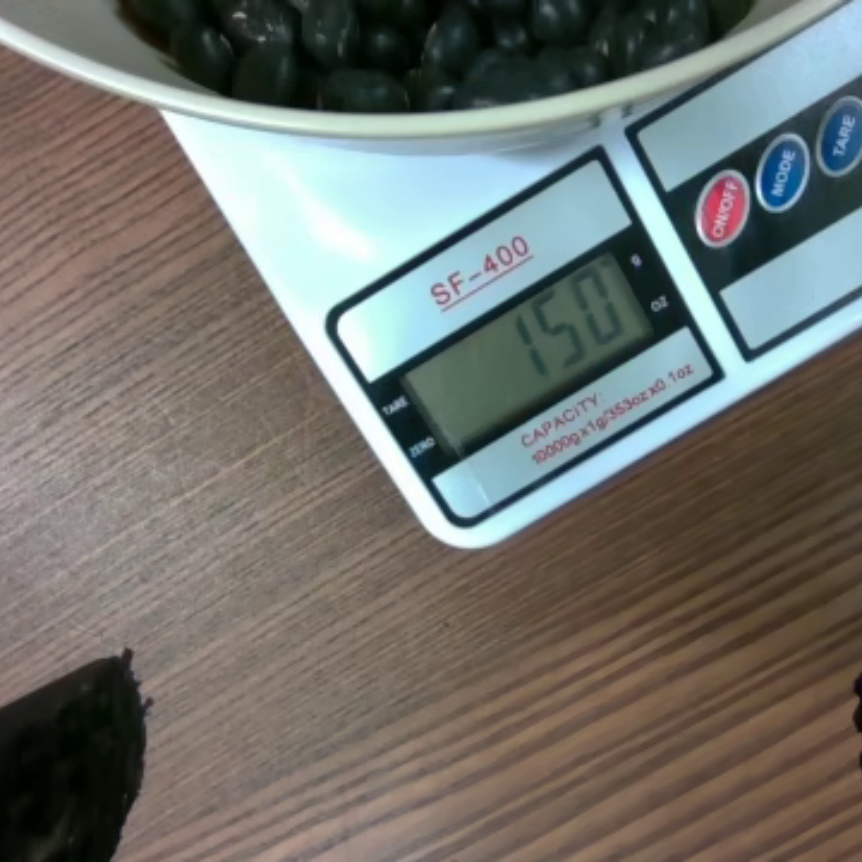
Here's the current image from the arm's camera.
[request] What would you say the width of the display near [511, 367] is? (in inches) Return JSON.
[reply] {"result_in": 0.8}
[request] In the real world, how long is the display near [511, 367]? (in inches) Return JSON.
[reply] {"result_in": 2.0}
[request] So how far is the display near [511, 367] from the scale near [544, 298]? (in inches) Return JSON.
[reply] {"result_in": 0.6}
